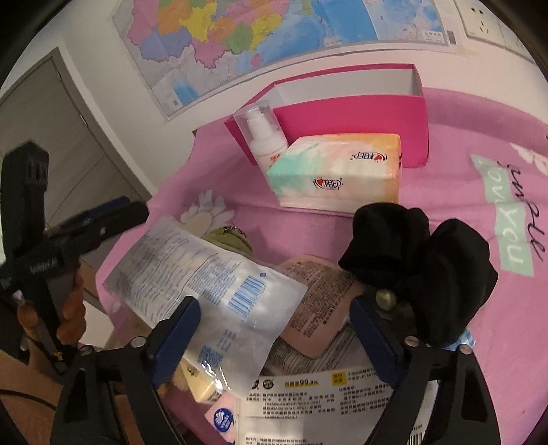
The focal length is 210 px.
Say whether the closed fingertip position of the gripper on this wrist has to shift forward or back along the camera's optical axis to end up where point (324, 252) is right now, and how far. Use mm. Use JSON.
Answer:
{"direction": "forward", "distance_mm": 55}

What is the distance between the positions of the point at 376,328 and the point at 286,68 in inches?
19.37

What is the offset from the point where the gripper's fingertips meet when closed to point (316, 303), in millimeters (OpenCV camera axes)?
(26, 5, 7)

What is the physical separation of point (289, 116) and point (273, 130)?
3.9cm

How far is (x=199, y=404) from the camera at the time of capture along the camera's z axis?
0.127 meters

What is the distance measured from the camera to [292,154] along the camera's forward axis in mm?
203

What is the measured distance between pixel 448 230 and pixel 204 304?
0.493ft

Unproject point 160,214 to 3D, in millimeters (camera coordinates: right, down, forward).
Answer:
(-238, -55, 388)

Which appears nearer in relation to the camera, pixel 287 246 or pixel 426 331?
pixel 426 331

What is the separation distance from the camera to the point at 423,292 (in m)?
0.089

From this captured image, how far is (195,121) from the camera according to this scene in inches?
24.08

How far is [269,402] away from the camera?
88 mm

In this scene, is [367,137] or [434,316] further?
[367,137]

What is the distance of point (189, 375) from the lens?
12.4cm

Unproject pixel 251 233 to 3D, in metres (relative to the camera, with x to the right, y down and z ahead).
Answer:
(-0.027, -0.008, 0.239)

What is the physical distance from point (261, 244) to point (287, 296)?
10.4 centimetres

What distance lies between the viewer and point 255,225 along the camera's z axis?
24.6cm

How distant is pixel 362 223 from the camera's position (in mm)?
123

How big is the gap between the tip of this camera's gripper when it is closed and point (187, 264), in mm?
66

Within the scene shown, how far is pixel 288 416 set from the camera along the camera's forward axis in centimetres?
8.0

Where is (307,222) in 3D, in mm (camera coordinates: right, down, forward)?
(33, -19, 215)

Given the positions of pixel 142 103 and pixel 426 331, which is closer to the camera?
pixel 426 331

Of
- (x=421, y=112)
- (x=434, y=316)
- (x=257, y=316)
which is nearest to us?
(x=434, y=316)

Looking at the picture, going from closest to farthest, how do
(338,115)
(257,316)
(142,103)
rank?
1. (257,316)
2. (338,115)
3. (142,103)

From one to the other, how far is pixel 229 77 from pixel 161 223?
0.479 metres

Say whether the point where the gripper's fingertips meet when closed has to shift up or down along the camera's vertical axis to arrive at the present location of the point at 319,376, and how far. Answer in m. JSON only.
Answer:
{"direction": "down", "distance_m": 0.034}

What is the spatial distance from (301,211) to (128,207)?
6.67 inches
